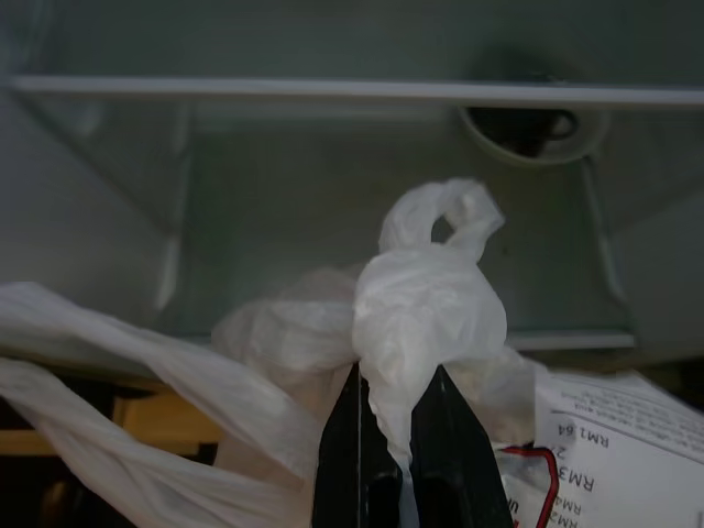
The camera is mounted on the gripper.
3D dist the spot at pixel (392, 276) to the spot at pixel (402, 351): 2 cm
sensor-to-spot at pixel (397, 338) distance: 8 cm
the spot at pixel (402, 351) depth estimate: 8 cm
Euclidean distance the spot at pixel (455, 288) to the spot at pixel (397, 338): 2 cm
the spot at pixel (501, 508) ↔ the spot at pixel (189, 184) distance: 43 cm
